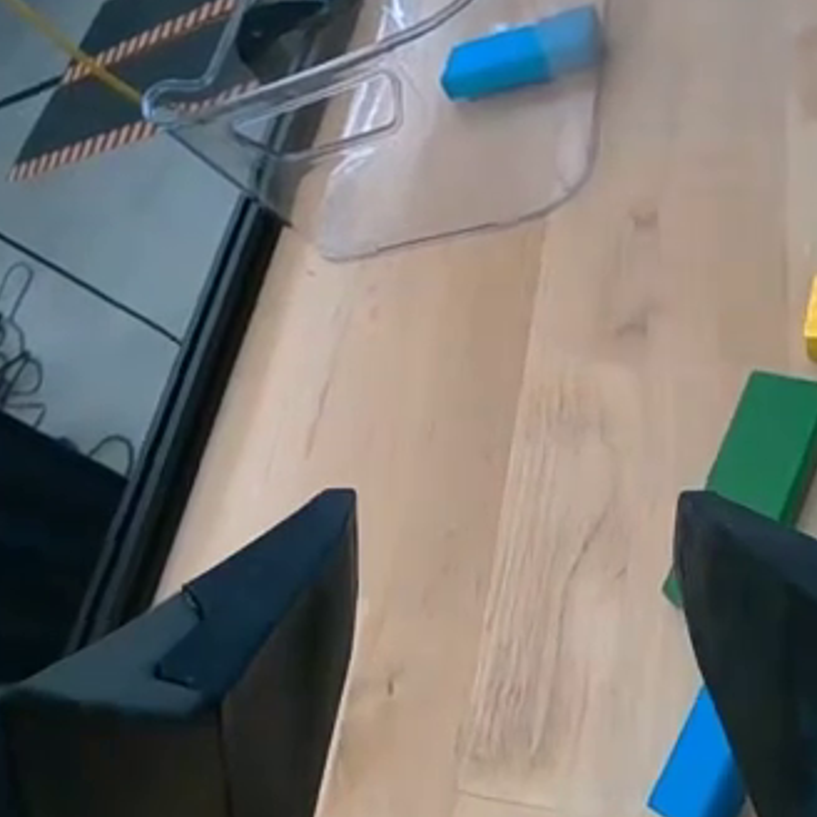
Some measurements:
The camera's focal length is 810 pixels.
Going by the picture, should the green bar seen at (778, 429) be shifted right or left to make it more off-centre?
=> right
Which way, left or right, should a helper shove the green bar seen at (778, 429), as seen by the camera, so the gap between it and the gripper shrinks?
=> left
